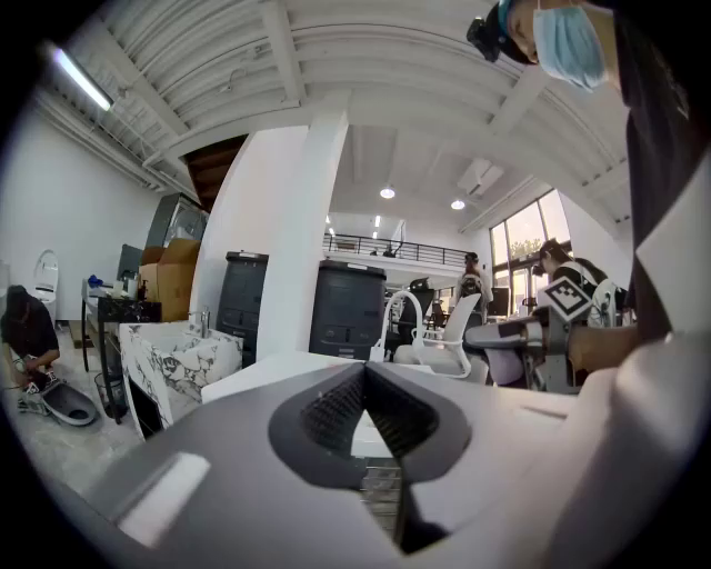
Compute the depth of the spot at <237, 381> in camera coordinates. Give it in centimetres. Around 37 centimetres.
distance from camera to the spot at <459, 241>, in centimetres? It's roughly 606 centimetres from the lens.
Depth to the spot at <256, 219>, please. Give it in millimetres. Estimated at 1563 millimetres.
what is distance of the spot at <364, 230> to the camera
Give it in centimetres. Its depth is about 677 centimetres.
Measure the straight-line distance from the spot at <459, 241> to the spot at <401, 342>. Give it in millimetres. 6266 millimetres
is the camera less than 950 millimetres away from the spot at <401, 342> no
